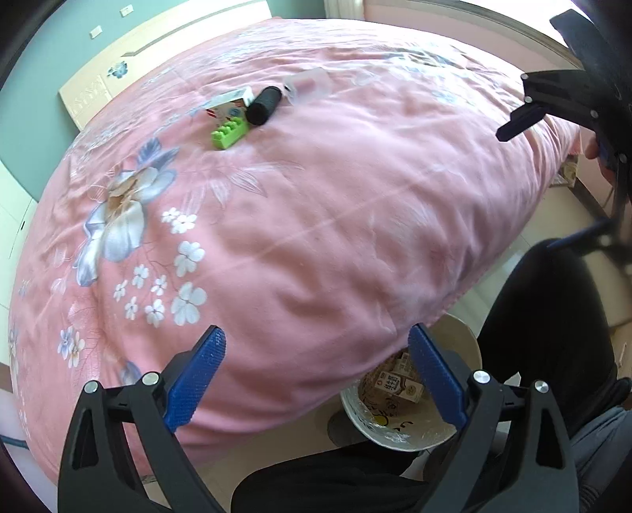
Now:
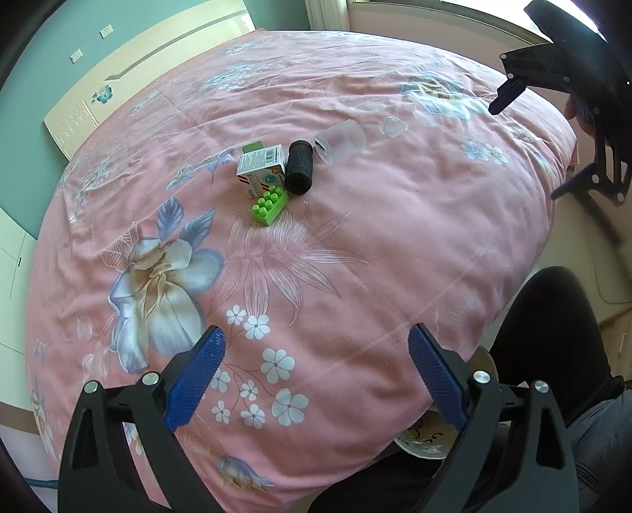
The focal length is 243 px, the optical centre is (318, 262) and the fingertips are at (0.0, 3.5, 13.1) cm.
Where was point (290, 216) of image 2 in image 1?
[245, 142]
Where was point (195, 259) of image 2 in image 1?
[157, 179]
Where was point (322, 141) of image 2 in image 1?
[290, 85]
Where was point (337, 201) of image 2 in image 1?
[289, 127]
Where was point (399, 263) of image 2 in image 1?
[333, 166]
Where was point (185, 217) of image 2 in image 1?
[161, 151]
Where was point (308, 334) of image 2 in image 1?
[226, 229]
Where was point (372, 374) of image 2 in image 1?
[283, 276]
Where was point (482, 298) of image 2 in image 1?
[441, 219]
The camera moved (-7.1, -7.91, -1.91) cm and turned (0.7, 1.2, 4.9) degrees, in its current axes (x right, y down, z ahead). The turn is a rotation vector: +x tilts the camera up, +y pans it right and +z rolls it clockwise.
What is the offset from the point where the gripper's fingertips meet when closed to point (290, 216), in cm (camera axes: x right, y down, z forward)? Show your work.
Same point in image 1: (245, 142)
Lens distortion: too large to triangulate
Depth: about 26.7 cm
Right of the camera = (x - centre x) * depth / focal length = (290 - 318) * 26.7 / 243 = -3.1 cm
Down from the camera = (y - centre y) * depth / focal length = (216 - 262) * 26.7 / 243 = -5.1 cm
Offset = (right, down, depth) - fingertips = (-3.1, -5.1, 26.7) - (0.0, 3.5, 13.1) = (-3.1, -8.6, 13.6) cm
Between the fingers? no
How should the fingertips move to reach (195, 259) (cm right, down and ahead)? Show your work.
Same point in image 1: (157, 179)
Lens distortion: too large to triangulate
Depth: about 25.4 cm
Right of the camera: about -14.2 cm
Down from the camera: about -0.3 cm
Offset = (right, down, depth) - fingertips = (-14.2, -0.3, 25.4) - (0.0, 3.5, 13.1) = (-14.2, -3.8, 12.3) cm
Between the fingers? no
